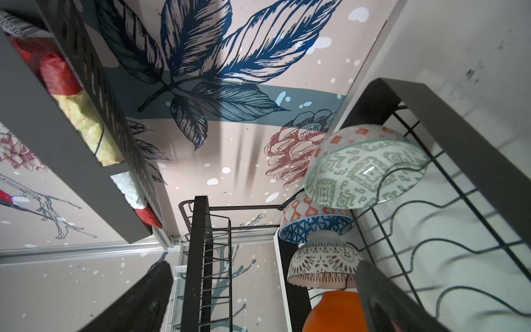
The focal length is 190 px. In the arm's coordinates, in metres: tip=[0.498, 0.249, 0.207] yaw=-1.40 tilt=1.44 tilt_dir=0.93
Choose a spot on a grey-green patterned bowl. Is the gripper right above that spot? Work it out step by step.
Grey-green patterned bowl: at (345, 176)
Going straight down, the gripper lands at: (505, 258)
Offset right in the picture: about -0.115 m
Offset up in the picture: about 0.083 m
Picture right, in the arm's axes = (cos(yaw), sin(yaw)) = (cos(-1.40), sin(-1.40)) = (0.170, -0.985)
Picture up, in the arm's axes = (-sin(yaw), cos(yaw)) = (0.985, 0.170)
Move = offset right * picture right + offset up * picture up = -0.115 * (0.170, -0.985) + 0.083 * (0.985, 0.170) = (0.062, 0.127) m
New position = tip + move = (0.498, 0.249) + (0.062, 0.127) = (0.560, 0.376) m
Distance to move = sqrt(0.062^2 + 0.127^2) = 0.141 m
Lined up (within 0.02 m)? 0.141 >= 0.02, so no
